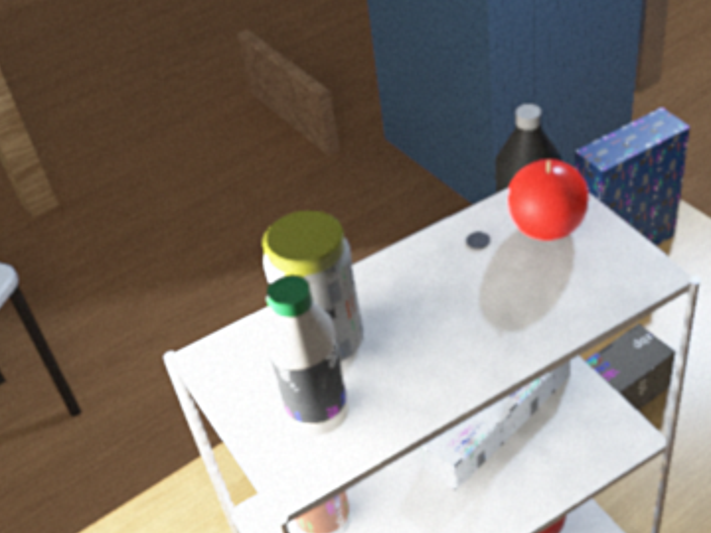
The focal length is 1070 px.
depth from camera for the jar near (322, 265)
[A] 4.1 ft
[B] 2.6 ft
B
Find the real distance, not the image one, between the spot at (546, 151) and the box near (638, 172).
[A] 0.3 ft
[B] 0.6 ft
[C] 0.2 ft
B
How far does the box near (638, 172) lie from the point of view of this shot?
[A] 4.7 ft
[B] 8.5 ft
A
